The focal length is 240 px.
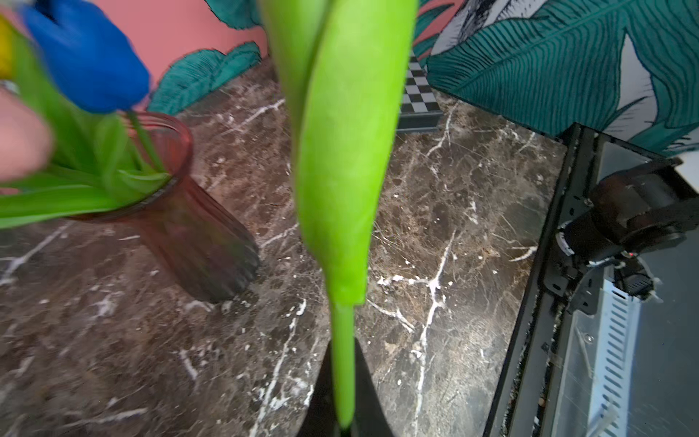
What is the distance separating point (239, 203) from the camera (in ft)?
1.38

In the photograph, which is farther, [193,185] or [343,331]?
[193,185]

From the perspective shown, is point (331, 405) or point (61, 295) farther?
point (61, 295)

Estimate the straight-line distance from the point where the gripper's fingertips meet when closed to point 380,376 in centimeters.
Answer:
25.0

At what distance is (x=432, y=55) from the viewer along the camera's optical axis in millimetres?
630

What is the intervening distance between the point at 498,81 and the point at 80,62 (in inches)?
28.05

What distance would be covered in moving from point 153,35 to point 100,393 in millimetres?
549

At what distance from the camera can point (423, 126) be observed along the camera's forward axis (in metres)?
0.51

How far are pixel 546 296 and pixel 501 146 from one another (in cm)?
28.6

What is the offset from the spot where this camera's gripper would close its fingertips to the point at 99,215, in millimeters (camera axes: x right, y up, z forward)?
(-156, 48, 61)

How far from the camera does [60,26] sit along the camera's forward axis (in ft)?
0.28

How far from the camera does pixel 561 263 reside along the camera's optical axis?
14.44 inches

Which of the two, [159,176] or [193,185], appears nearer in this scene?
[159,176]

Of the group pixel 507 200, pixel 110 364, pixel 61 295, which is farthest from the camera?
pixel 507 200

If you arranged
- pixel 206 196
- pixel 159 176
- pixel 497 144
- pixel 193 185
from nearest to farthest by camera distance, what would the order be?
1. pixel 159 176
2. pixel 193 185
3. pixel 206 196
4. pixel 497 144

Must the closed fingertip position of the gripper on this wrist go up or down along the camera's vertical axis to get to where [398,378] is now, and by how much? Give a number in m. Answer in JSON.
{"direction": "down", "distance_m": 0.140}

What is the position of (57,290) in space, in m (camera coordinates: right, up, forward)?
(-0.397, -0.102, 0.339)

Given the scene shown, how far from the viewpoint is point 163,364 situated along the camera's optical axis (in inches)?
11.79

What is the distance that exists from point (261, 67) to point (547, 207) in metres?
0.69

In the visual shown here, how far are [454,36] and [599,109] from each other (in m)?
0.33

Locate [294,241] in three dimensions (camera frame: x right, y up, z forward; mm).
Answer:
(-77, -44, 387)

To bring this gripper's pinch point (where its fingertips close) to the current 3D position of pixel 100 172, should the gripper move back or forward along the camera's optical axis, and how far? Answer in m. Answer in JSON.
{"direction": "forward", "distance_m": 0.057}

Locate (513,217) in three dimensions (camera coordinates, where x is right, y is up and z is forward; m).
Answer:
(0.291, -0.009, 0.418)

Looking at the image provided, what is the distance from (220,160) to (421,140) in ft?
1.31

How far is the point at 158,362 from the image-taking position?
0.986 feet

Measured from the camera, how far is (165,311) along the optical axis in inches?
12.99

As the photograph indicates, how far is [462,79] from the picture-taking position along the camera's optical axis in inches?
24.52
